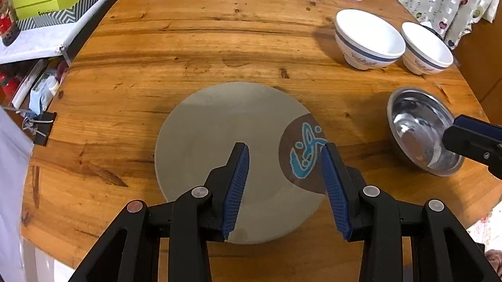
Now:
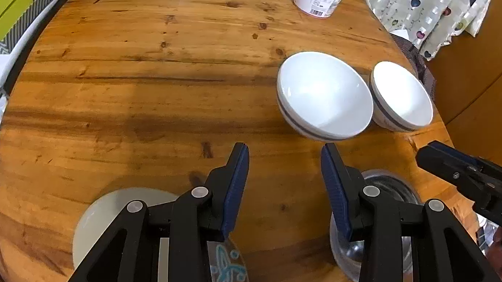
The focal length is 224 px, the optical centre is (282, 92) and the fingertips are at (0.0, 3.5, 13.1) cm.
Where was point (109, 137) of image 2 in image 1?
[198, 65]
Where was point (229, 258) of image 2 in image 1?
[314, 133]
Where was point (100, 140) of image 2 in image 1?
[190, 67]
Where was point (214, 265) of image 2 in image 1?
[300, 141]
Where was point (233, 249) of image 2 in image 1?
[317, 125]
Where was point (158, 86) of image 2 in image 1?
[238, 34]
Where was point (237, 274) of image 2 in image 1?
[321, 146]
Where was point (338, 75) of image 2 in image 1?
[377, 26]
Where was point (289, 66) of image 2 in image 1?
[342, 16]
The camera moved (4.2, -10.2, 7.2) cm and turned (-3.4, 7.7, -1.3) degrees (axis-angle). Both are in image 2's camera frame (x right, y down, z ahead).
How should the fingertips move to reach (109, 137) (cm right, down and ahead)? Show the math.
Match in image 1: (198, 65)
Lens distortion: too large to triangulate
Estimated depth ≈ 18.3 cm
Right of the camera ≈ -18.6 cm
Down from the camera ≈ 4.9 cm
Offset = (right, down, depth) − fingertips = (-18.6, 4.9, 18.3) − (0.0, 3.5, 13.1) = (-18.6, 1.4, 5.2) cm
Between the fingers? no
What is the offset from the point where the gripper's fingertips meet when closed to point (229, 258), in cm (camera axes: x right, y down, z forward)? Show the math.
Match in image 1: (314, 133)
Lens distortion: too large to triangulate
Estimated depth ≈ 13.4 cm
Right of the camera ≈ -4.1 cm
Down from the camera ≈ 12.9 cm
Offset = (right, down, depth) − fingertips = (-4.1, 12.9, 13.4) − (0.0, 3.5, 13.1) = (-4.1, 9.4, 0.3) cm
Between the fingers? no
